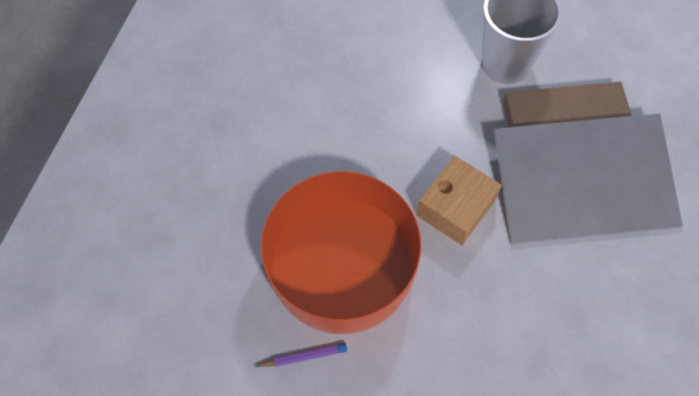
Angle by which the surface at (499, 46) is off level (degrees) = 83
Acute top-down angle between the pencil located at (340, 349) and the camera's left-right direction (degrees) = 12
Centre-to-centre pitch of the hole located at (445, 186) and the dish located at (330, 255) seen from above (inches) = 4.9
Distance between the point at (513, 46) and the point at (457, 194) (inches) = 6.5
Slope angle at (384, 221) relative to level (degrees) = 0
